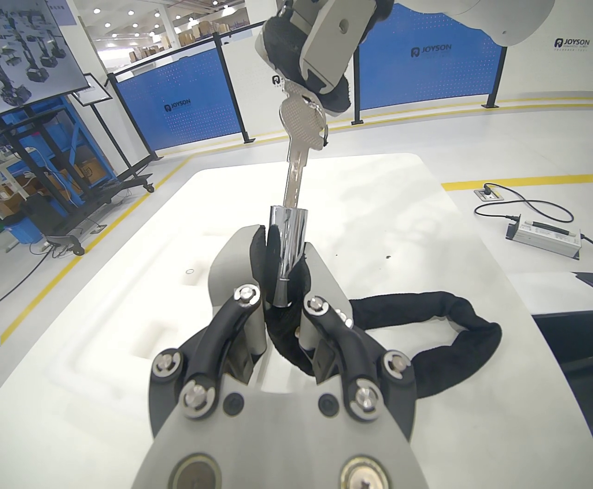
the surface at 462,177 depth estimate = 55.9 inches.
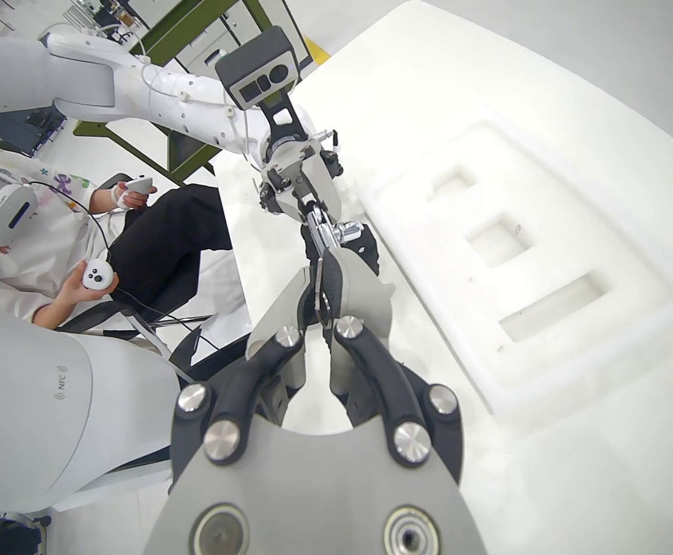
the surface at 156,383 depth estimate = 16.1 inches.
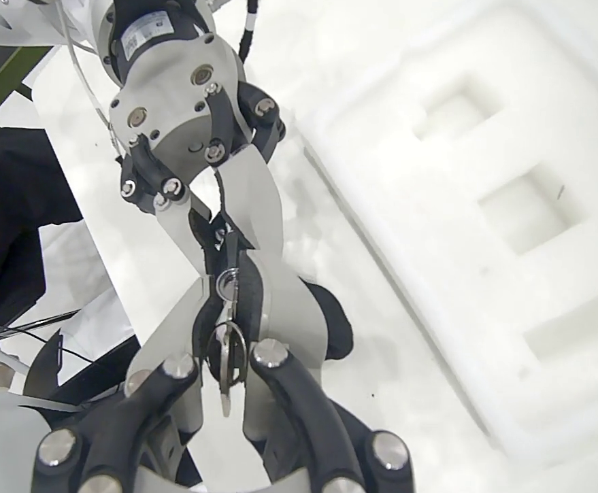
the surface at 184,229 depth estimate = 5.7 inches.
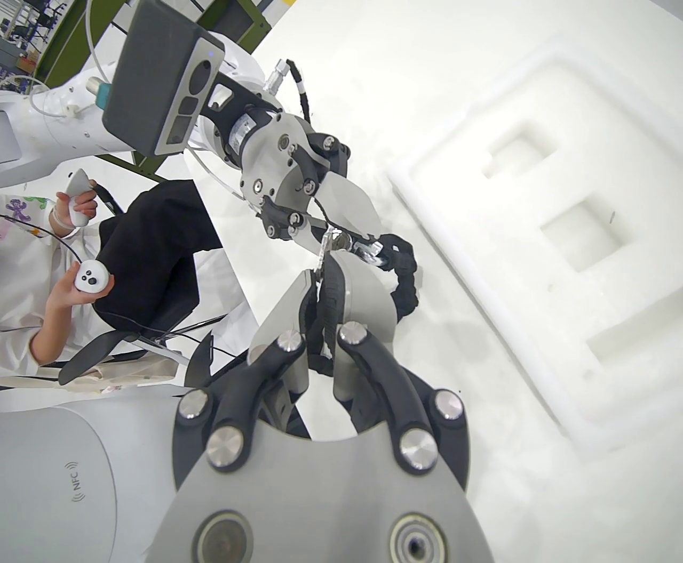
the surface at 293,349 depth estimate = 3.2 inches.
